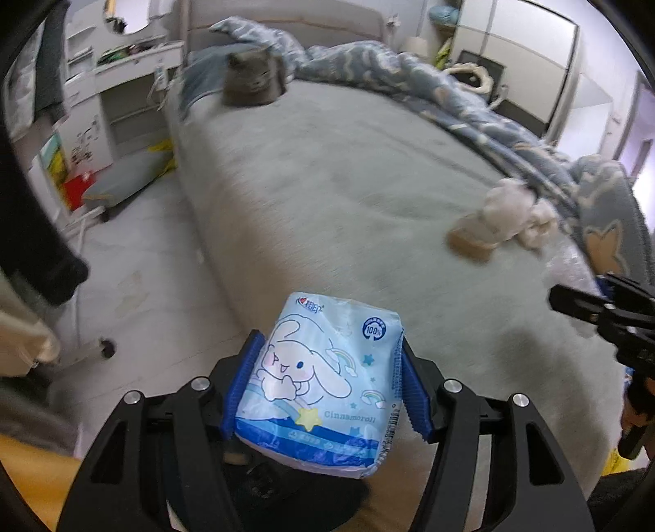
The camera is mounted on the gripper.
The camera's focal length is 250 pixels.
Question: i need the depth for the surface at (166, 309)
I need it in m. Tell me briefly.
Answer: Close to 0.589 meters.

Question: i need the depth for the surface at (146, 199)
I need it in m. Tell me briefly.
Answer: Close to 0.869 meters.

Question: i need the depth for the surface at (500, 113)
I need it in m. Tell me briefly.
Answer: Close to 1.368 meters.

